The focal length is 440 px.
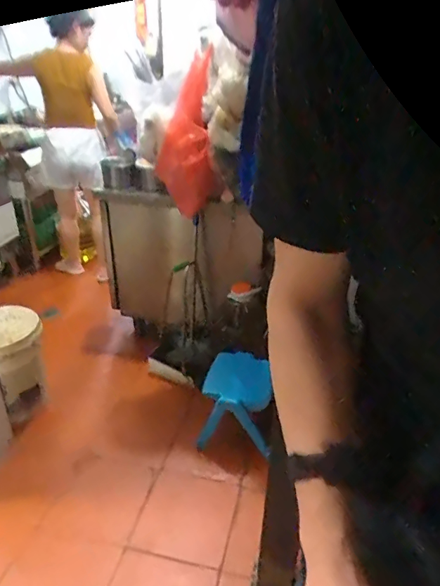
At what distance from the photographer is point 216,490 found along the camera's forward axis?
1.397m

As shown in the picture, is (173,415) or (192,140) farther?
(173,415)

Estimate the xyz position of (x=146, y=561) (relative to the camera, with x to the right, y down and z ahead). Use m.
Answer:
(-0.205, 0.750, 1.229)

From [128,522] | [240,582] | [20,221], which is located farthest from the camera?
[20,221]

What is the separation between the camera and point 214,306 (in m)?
1.847

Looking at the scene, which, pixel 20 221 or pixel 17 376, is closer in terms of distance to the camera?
pixel 17 376

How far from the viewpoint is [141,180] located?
182.7 cm

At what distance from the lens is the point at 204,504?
136.5 centimetres

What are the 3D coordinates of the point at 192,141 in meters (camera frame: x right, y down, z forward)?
(-0.093, -0.519, 1.509)

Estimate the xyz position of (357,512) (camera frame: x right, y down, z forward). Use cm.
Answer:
(13.4, 21.4, 43.0)

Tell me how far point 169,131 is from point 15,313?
2.863ft

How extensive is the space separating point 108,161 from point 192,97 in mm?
448

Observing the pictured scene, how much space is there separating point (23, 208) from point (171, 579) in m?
1.892

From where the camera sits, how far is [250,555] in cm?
120.8

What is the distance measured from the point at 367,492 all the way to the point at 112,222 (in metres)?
1.558

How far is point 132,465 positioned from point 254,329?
0.661 metres

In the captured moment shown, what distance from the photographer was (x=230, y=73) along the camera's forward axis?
1.145 m

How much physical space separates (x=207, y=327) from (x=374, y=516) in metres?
1.437

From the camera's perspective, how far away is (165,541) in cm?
128.2

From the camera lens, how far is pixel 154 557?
4.069 feet

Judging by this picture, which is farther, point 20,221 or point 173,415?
point 20,221

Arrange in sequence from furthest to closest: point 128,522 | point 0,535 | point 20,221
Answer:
point 20,221 > point 128,522 > point 0,535

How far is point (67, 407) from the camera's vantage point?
160.0 cm
